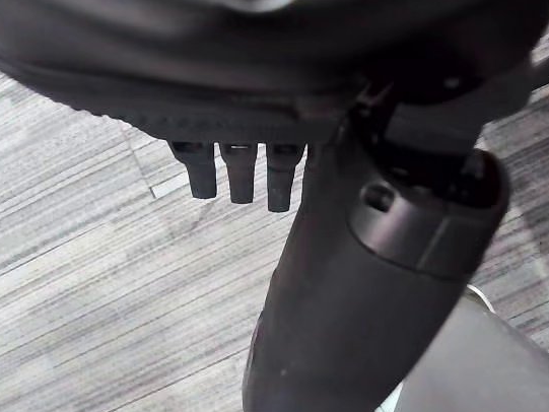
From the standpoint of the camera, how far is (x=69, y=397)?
0.581m

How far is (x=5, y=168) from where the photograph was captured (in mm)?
593

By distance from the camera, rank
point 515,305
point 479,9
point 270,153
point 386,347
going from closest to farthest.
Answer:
point 479,9 → point 386,347 → point 270,153 → point 515,305

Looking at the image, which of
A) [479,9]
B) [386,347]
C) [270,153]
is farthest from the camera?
[270,153]

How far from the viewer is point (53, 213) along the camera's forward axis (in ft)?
1.924

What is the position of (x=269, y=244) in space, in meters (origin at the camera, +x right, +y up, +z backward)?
(-0.008, -0.069, -0.548)

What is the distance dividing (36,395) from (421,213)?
812 mm

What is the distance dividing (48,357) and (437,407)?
0.703 m

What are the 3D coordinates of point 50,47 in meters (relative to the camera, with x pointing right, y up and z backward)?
(-0.029, 0.021, -0.041)

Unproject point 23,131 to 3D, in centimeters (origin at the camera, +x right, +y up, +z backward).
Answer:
(-47.3, 14.1, -59.0)

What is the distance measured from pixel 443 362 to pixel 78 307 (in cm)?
63.5

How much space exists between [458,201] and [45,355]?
0.769 metres

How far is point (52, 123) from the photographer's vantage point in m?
0.586

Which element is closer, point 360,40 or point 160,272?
point 360,40

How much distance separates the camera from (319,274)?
62 millimetres

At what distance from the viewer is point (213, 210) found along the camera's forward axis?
55.8cm

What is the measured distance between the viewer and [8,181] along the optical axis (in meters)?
0.593

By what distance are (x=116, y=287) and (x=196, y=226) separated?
194mm

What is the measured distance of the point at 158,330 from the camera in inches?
22.41

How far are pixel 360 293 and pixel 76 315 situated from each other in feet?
2.237

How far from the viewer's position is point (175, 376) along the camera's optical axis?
0.565 metres

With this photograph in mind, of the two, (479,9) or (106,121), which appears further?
(106,121)

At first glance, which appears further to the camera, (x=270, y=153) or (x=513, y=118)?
(x=513, y=118)
